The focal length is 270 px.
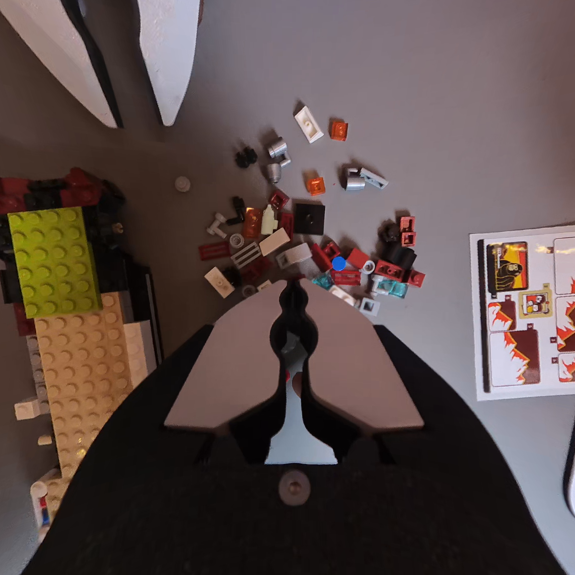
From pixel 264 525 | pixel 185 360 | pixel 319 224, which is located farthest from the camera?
pixel 319 224

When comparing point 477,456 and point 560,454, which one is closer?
point 477,456

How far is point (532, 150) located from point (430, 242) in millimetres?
76

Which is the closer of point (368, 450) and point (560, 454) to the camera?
point (368, 450)

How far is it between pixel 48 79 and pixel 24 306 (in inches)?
4.65

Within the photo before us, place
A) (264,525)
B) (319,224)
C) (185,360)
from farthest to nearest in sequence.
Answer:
(319,224) > (185,360) > (264,525)

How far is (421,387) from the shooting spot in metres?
0.071

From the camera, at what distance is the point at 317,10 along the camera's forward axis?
149mm

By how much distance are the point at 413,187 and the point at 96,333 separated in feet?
0.590

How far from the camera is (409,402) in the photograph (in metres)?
0.067

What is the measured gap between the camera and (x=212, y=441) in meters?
0.060

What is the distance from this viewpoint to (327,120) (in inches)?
5.90

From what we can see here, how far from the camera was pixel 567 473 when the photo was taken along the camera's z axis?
0.154 meters

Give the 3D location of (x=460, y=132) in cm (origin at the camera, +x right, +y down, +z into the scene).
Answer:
(9.6, -8.5, 15.0)

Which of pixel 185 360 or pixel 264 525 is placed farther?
pixel 185 360

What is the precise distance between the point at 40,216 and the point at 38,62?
8.8 cm

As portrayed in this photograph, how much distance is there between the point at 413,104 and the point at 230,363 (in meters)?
0.166

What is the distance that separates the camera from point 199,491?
1.88 inches

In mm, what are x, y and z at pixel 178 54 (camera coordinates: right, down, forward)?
(-38, -82, 99)

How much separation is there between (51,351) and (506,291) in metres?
0.243

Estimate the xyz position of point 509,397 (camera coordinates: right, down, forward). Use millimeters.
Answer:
(132, 65, 152)

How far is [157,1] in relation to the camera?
89 mm

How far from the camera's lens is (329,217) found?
15.1cm
